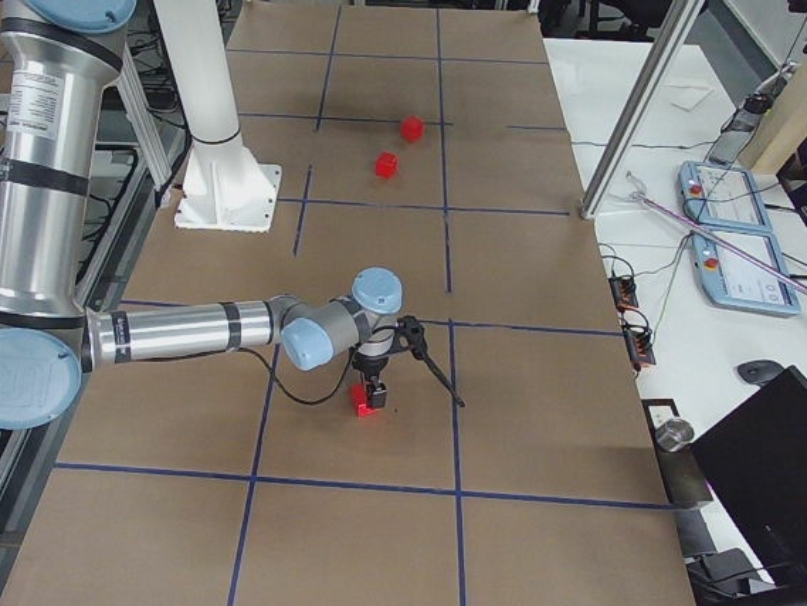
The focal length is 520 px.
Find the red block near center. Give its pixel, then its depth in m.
(386, 163), 1.518 m
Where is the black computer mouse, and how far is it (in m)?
(758, 372), 1.257 m
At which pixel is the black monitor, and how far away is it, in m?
(755, 461), 0.859 m
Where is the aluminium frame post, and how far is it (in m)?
(680, 24), 1.019 m
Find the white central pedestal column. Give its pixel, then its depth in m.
(224, 188), 1.376 m
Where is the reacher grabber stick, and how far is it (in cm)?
(640, 195), 164.1 cm
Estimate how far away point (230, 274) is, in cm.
132.6
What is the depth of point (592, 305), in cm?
126.7
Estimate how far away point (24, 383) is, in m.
0.55
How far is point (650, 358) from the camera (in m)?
1.28
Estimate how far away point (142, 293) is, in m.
1.29
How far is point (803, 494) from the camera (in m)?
0.78
